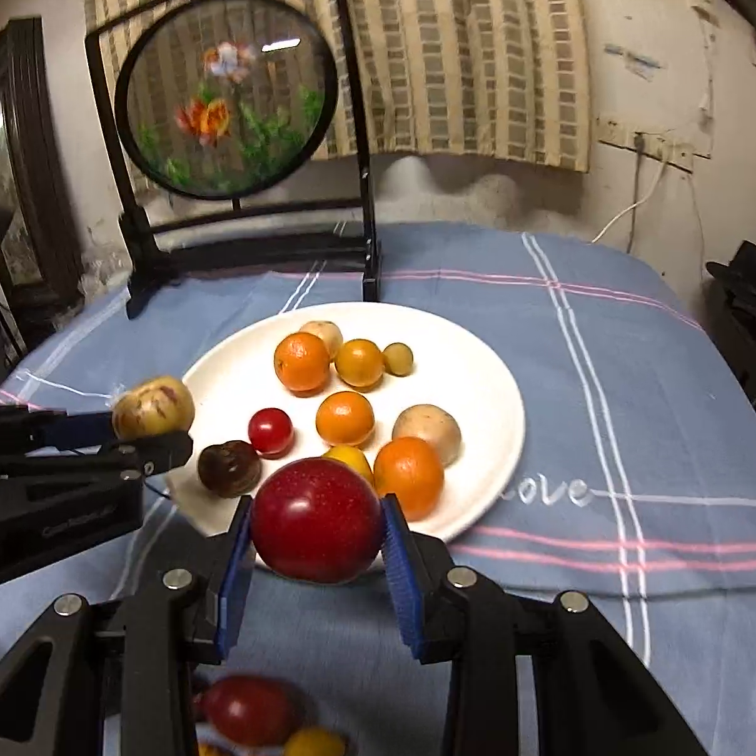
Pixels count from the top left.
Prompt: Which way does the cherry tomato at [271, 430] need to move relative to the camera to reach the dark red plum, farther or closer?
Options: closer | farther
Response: closer

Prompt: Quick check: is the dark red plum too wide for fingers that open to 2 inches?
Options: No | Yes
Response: No

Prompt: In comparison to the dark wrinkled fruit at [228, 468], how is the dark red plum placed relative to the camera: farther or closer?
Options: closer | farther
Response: closer

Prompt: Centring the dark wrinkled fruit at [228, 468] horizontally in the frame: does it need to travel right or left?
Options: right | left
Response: right

